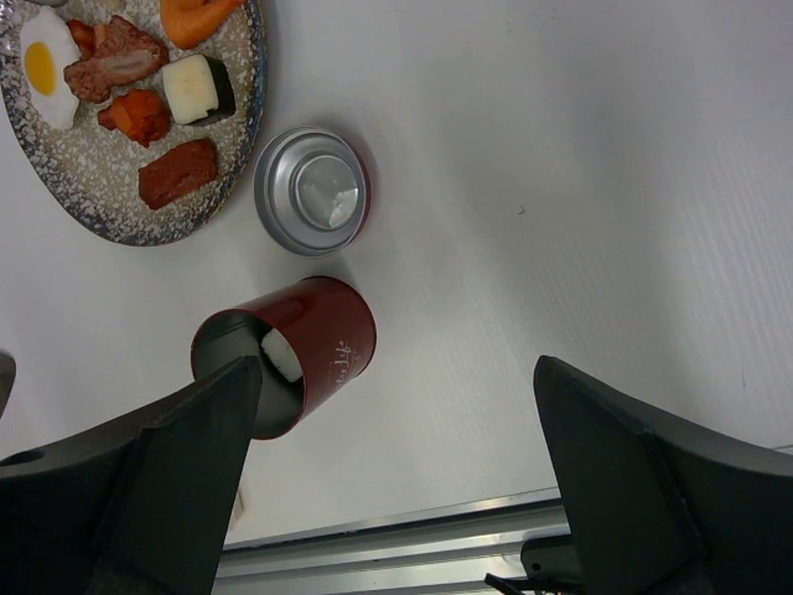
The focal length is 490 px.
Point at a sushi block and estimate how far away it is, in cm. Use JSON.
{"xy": [200, 93], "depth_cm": 33.5}
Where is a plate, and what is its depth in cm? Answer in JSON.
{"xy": [87, 164], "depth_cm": 41.9}
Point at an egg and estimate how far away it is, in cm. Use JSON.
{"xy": [47, 44], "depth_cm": 37.3}
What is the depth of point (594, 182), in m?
0.287
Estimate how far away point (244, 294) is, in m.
0.399
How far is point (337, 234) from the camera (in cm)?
34.9
